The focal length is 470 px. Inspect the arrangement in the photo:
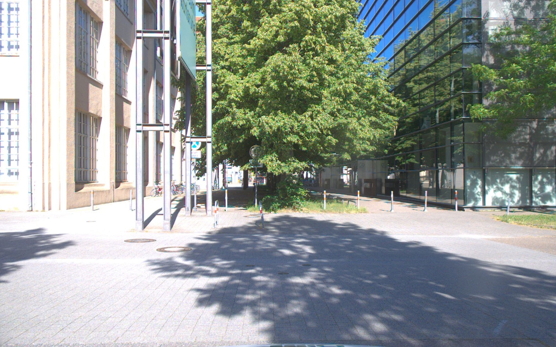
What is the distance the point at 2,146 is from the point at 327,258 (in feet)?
59.0

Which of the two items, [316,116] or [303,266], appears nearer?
[303,266]

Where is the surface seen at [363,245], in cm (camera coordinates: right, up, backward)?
(197, -175, -1144)

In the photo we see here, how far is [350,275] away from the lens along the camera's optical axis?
7745 mm

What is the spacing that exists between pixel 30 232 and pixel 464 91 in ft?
59.4

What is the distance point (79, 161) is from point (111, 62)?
648cm

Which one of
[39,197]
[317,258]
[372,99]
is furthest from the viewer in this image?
[372,99]

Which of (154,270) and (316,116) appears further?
(316,116)

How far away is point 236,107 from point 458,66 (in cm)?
1222

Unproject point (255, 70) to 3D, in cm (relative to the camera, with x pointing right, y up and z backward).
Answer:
(-108, 381, -1868)

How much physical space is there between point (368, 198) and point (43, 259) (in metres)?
24.5

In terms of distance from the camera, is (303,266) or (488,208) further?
(488,208)

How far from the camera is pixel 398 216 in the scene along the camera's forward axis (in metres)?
18.9

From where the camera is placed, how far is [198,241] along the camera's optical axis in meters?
11.6

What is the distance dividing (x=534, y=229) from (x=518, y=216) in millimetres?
2284

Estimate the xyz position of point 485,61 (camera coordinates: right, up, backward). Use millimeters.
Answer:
(9142, 4692, -21109)

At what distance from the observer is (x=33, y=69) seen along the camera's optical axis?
794 inches

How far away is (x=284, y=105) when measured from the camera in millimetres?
17834

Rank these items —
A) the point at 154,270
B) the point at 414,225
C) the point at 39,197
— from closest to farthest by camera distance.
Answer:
the point at 154,270 → the point at 414,225 → the point at 39,197

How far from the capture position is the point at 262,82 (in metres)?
18.5

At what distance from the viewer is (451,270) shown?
8.13 metres

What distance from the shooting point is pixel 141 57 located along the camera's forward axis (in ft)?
48.0

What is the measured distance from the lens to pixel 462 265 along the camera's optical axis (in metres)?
8.66
